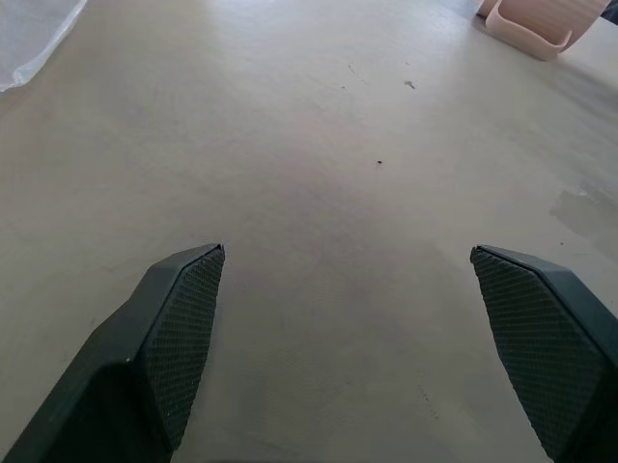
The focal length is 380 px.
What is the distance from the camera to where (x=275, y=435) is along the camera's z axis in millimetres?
86

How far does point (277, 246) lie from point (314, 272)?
14mm

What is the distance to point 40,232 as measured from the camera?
0.339 ft

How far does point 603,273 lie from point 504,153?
2.79 inches

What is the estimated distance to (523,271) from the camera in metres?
0.08

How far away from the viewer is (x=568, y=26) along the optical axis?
10.85 inches

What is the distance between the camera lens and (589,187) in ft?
0.62

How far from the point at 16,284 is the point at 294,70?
14.5cm

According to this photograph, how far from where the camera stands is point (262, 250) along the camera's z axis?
0.12 metres

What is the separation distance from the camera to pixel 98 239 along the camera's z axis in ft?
0.35

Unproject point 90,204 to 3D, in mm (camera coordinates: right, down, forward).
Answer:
(-66, -9, 113)

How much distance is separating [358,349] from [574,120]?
0.22m

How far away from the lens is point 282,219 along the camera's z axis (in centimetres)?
12.7

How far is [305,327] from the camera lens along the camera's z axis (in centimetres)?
10.5

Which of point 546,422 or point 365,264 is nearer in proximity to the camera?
point 546,422

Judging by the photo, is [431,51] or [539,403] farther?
[431,51]

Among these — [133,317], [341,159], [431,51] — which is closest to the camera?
[133,317]

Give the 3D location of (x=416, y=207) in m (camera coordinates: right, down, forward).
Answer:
(0.041, -0.009, 0.146)

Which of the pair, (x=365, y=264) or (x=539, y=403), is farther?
(x=365, y=264)

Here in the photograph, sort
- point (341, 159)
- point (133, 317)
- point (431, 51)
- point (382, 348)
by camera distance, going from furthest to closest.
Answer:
point (431, 51)
point (341, 159)
point (382, 348)
point (133, 317)

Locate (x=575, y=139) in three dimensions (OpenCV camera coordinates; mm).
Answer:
(152, -54, 216)

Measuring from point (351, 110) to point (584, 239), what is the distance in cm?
11.6

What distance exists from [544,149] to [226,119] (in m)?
0.17
